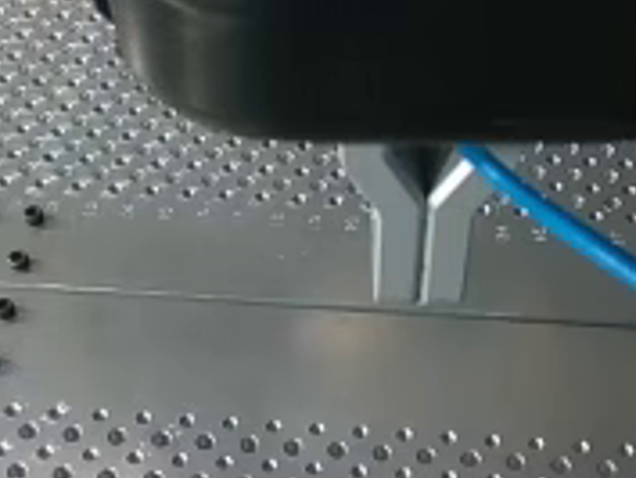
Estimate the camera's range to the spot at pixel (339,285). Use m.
0.551
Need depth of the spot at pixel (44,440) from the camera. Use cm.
49.5
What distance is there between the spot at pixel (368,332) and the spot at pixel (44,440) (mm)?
159
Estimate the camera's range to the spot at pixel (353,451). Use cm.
49.2
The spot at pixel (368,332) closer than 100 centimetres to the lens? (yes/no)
yes
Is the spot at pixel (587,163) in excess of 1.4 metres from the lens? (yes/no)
no
